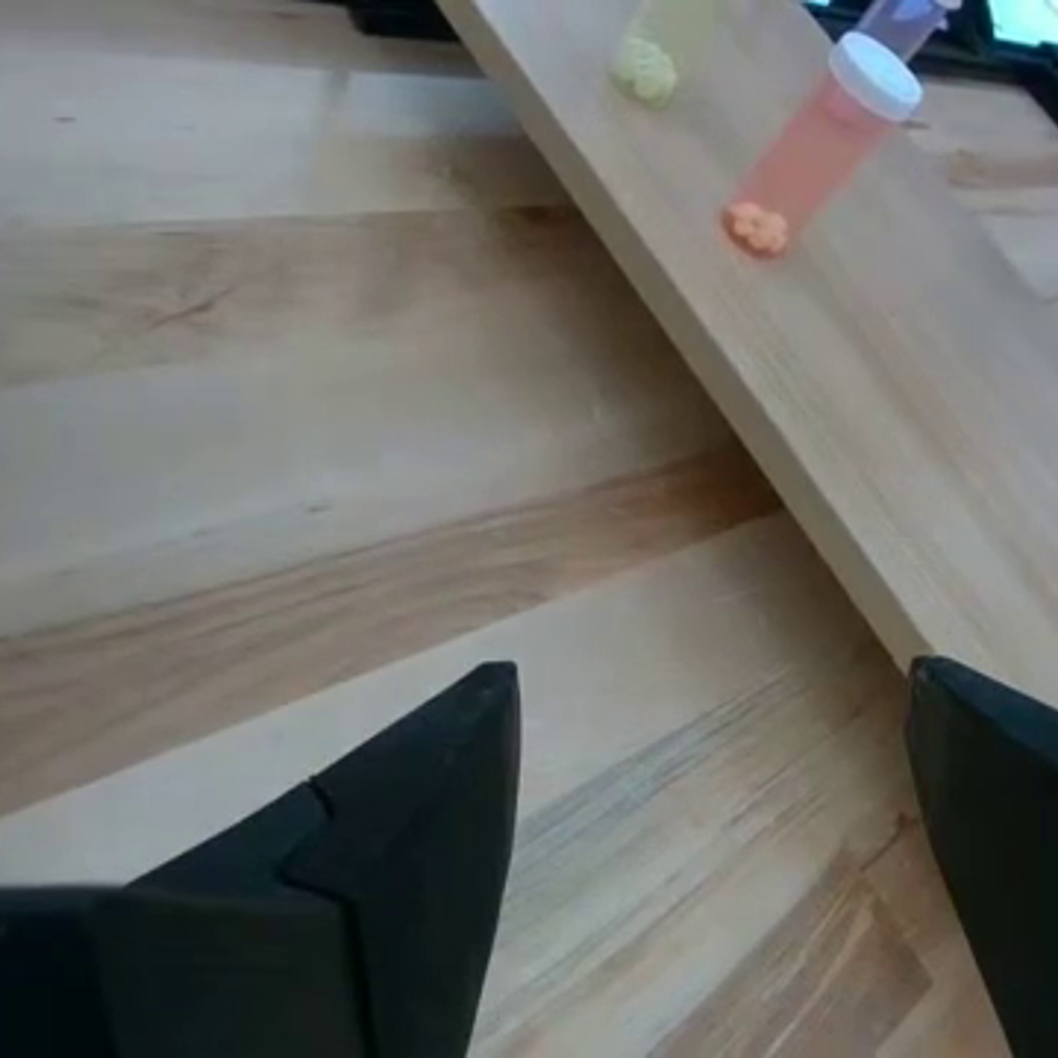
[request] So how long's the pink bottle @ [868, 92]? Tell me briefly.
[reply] Approximately 65 millimetres.
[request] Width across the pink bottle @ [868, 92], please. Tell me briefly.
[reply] About 23 millimetres, judging by the image.
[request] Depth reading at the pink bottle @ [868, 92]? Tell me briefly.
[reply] 250 millimetres from the camera.
